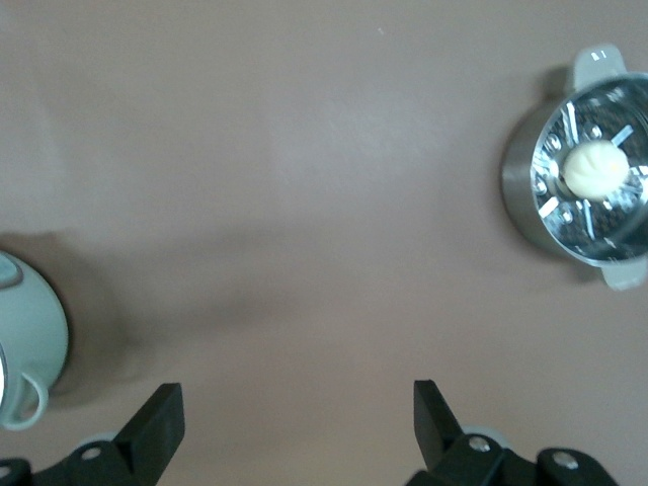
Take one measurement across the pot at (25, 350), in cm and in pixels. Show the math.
Real size: about 18.8 cm
Opposite edges: (34, 269), (34, 423)
Size in the image = 423 - 269 = 154 px
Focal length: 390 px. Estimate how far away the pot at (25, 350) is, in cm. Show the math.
Distance from the camera = focal length * real size / size in the image = 390 * 18.8 / 154 = 47.6 cm
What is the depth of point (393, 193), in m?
0.548
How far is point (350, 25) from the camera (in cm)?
50.9
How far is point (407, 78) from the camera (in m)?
0.524
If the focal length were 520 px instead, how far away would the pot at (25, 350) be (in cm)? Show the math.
Distance from the camera = focal length * real size / size in the image = 520 * 18.8 / 154 = 63.5 cm
